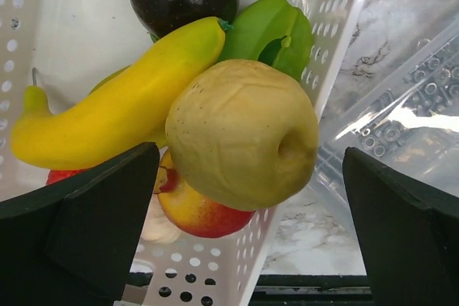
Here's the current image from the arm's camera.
Is the yellow fruit at 117,116 to the gripper's left or to its right?
Answer: Left.
remaining end effector advance to the yellow fruit at 117,116? No need to be exact. Spell it out.
Answer: Nineteen millimetres.
